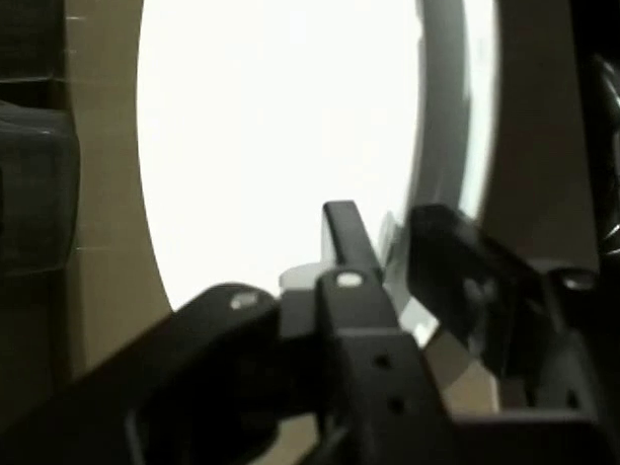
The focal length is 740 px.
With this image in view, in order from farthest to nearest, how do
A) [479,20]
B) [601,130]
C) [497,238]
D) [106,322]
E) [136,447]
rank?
[106,322], [601,130], [497,238], [479,20], [136,447]

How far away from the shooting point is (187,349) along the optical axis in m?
0.108

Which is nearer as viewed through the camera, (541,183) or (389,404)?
(389,404)

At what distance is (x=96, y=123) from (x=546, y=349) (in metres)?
0.482

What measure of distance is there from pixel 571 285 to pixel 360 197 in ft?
0.256

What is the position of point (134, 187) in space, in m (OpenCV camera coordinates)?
(-0.111, -0.028, 0.459)

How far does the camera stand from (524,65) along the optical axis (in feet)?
0.641

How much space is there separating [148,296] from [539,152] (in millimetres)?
297

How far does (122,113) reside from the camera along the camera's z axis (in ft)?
1.547

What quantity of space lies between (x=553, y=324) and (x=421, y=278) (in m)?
0.047

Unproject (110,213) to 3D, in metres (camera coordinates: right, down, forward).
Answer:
(-0.140, -0.014, 0.515)

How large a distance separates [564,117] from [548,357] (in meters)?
0.116

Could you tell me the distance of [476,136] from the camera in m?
0.160

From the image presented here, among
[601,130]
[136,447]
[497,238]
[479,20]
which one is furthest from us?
[601,130]

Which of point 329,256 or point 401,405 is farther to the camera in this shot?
point 329,256

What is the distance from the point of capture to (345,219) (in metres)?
0.163

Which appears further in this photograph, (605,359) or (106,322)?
(106,322)

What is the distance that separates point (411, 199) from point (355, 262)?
0.025 metres

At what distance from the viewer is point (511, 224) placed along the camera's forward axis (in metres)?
0.191

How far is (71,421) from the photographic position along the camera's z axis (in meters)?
0.093

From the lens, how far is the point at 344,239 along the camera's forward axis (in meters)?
0.156

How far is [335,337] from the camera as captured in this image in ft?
0.361

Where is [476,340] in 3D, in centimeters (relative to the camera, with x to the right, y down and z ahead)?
(2.8, 1.8, 13.2)
